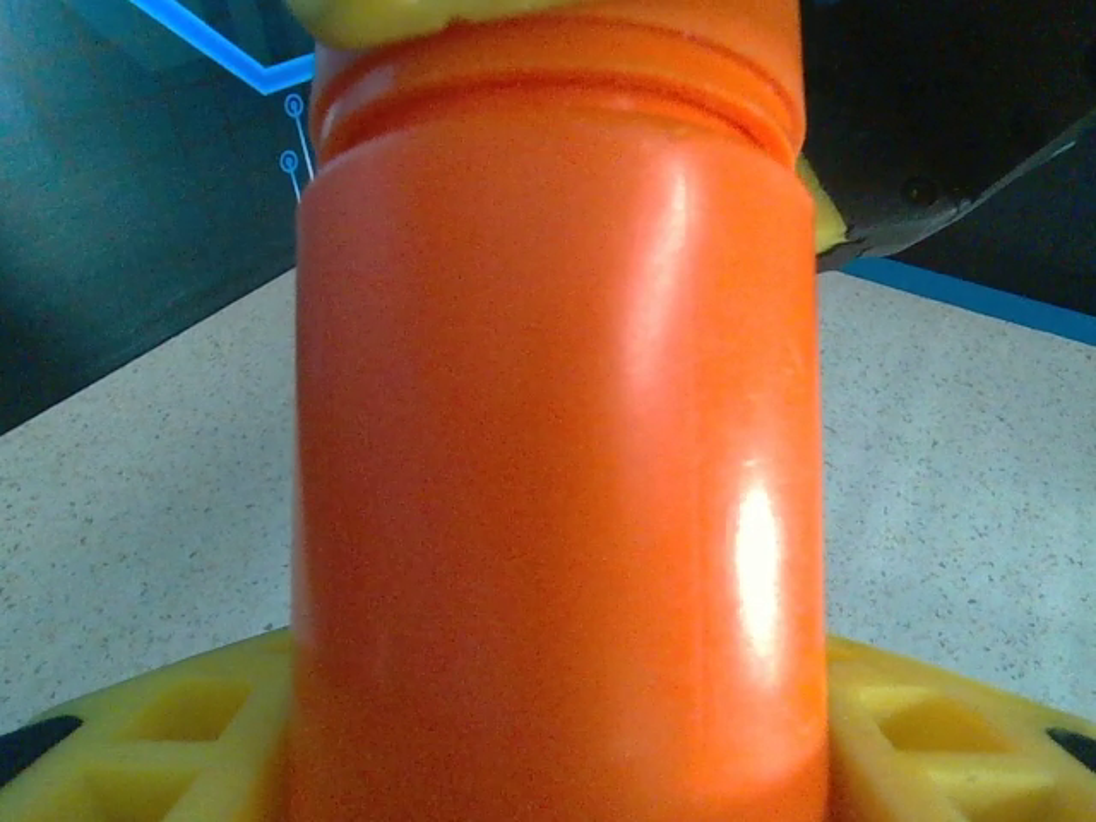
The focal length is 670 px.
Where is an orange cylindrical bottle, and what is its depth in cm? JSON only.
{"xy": [557, 574], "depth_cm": 4.8}
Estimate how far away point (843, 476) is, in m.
0.408
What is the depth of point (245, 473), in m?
0.408
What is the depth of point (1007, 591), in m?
0.348
